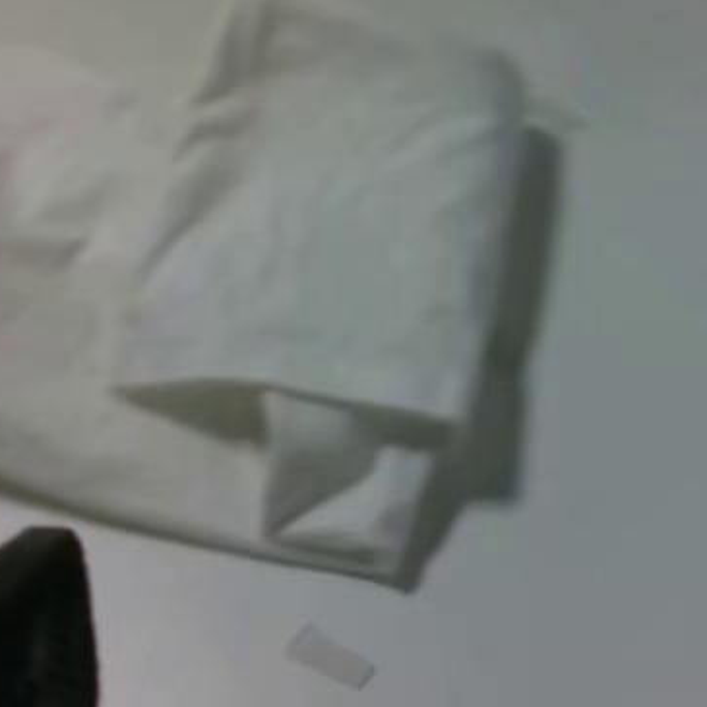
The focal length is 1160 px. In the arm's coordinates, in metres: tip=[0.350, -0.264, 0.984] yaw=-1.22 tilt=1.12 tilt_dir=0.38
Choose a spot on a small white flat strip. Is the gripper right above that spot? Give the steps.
Small white flat strip: at (328, 659)
Going straight down, the gripper lands: below the picture
Gap right in the picture ≈ -0.068 m
Gap up in the picture ≈ 0.100 m
Picture right, in the arm's axes = (cos(yaw), sin(yaw)) = (cos(-1.22), sin(-1.22)) = (0.344, -0.939)
Picture up, in the arm's axes = (-sin(yaw), cos(yaw)) = (0.939, 0.344)
Move = gap right × picture right + gap up × picture up = -0.068 × (0.344, -0.939) + 0.100 × (0.939, 0.344) = (0.071, 0.098) m
New position = tip + move = (0.350, -0.264) + (0.071, 0.098) = (0.421, -0.166) m
Length of the move = √(0.071² + 0.098²) = 0.121 m
Lined up (within 0.02 m)? 0.121 ≥ 0.02, so no
